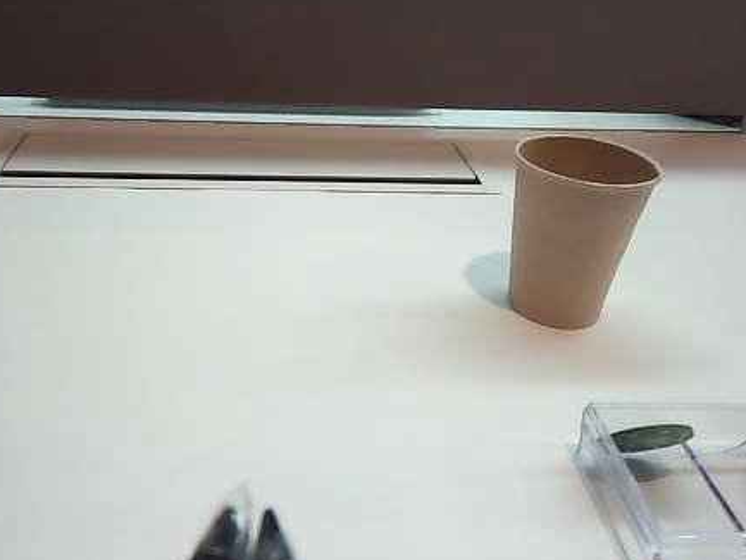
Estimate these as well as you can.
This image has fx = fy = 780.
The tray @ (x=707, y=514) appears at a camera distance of 31.5 cm.
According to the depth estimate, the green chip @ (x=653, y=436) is 32.7 cm from the camera.
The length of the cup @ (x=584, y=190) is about 10.6 cm.
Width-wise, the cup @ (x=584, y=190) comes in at 5.9 cm.
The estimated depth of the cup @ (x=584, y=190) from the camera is 38.3 cm.
